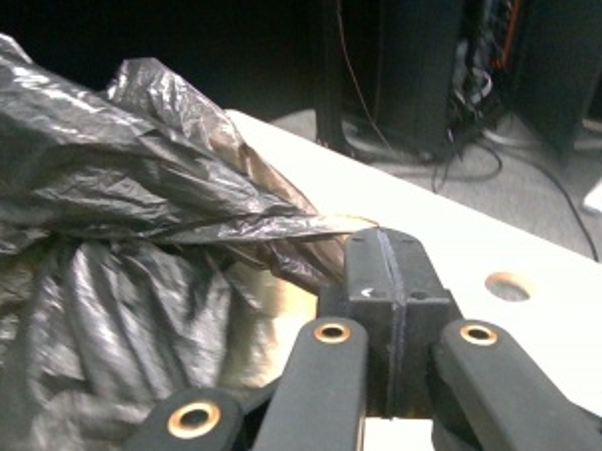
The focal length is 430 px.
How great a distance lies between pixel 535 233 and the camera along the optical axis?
1.424 m

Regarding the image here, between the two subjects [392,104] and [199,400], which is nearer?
[199,400]

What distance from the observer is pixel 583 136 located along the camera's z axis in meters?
1.824

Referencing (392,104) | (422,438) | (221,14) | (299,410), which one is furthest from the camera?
(392,104)

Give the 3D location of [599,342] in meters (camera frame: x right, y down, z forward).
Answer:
(0.256, 0.101, 0.348)

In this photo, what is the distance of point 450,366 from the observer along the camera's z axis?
6.7 cm

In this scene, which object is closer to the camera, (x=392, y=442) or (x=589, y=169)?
(x=392, y=442)

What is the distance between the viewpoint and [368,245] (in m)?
0.115

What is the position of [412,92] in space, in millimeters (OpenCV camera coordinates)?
(418, -498, 1590)

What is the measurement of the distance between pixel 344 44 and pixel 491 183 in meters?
0.780

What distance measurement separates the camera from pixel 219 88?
144.4 centimetres

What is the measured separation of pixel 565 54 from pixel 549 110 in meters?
0.231

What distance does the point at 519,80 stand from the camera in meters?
1.872

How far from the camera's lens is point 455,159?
1.805 metres

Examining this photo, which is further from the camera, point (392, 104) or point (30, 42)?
point (392, 104)

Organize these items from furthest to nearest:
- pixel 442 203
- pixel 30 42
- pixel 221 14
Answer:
pixel 221 14 → pixel 30 42 → pixel 442 203

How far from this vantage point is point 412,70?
5.066 feet

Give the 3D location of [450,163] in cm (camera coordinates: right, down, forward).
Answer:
(62.7, -25.9, 177.1)

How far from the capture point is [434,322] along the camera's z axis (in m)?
0.078

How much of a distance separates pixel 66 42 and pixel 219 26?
440 mm

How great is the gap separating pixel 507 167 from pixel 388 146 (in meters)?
0.509

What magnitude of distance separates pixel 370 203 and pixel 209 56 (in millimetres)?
1052

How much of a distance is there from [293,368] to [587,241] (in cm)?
164.1
